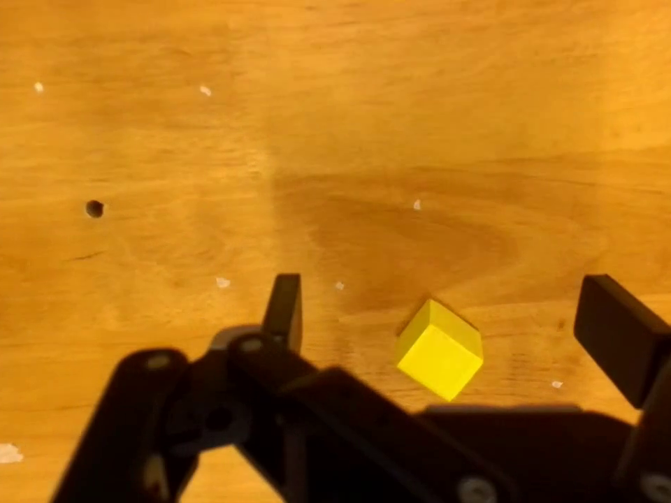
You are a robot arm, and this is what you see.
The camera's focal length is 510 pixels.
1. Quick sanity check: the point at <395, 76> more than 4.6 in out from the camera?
Yes.
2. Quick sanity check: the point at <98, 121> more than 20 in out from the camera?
No.
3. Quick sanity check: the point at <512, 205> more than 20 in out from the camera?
No.
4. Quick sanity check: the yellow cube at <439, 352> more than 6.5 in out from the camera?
Yes.
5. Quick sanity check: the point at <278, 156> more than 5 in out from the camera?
Yes.
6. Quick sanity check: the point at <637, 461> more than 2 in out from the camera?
Yes.
